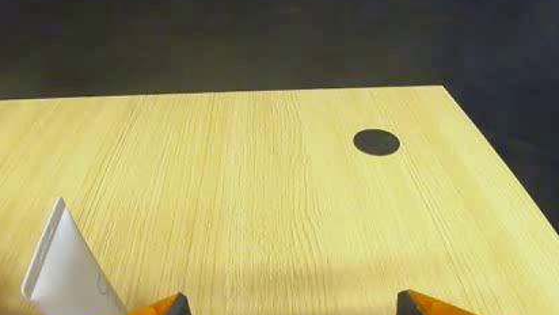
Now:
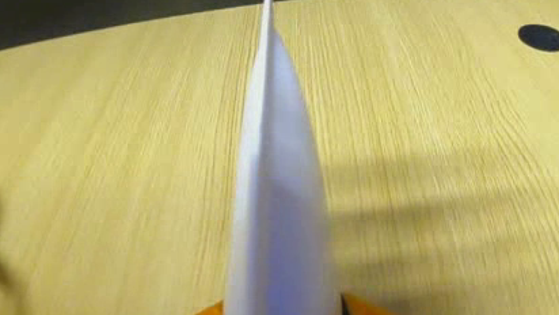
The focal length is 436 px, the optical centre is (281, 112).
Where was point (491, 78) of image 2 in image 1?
[309, 178]
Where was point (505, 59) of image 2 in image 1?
[330, 161]
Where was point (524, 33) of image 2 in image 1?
[360, 137]
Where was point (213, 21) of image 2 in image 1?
[100, 106]
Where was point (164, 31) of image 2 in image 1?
[60, 109]
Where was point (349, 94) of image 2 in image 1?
[182, 182]
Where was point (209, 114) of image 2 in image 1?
[72, 187]
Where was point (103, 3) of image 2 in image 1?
[14, 78]
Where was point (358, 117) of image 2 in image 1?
[183, 202]
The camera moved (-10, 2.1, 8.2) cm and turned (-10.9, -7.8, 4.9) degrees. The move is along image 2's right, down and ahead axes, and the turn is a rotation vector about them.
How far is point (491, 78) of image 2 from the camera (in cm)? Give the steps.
In image 1: (309, 178)
Lens distortion: too large to triangulate
Estimated depth ≈ 37.7 cm
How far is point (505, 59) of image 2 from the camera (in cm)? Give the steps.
In image 1: (330, 161)
Lens distortion: too large to triangulate
Estimated depth ≈ 39.4 cm
